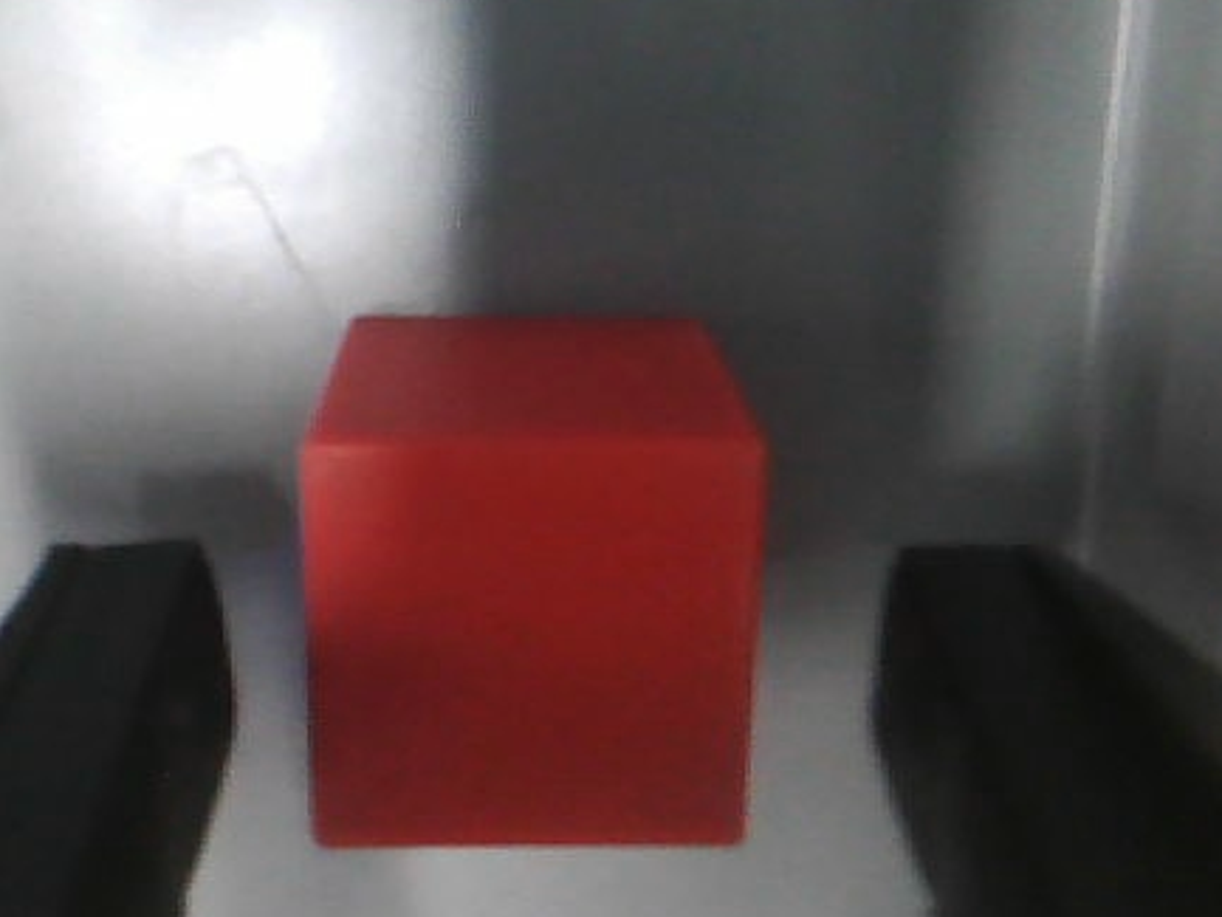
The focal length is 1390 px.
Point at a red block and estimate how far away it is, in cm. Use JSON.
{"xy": [534, 489], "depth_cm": 10.7}
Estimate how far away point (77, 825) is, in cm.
8.0
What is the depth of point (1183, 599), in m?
0.147
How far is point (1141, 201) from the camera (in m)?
0.137
